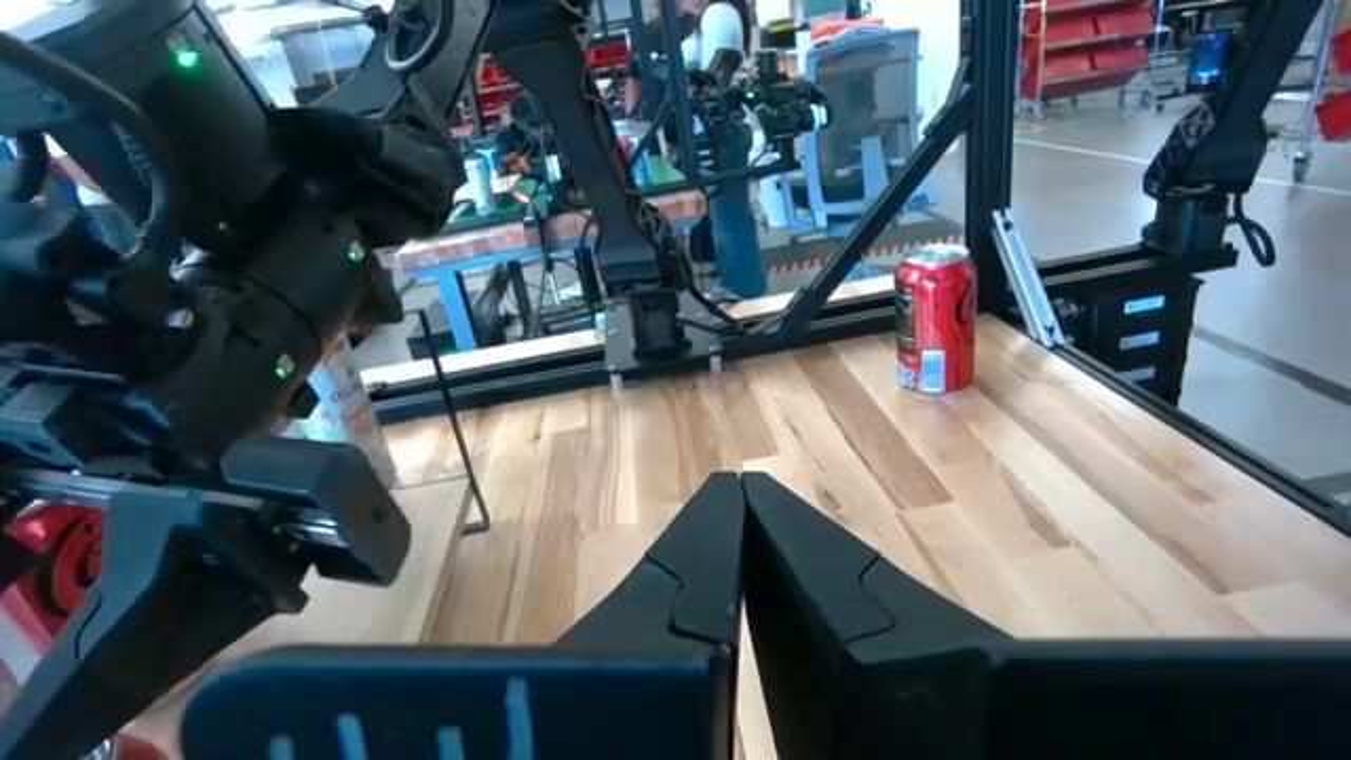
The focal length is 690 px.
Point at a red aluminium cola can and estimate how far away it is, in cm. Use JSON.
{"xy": [936, 273], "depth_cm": 55.7}
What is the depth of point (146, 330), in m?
0.193
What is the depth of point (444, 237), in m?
1.762
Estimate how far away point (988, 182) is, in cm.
69.1
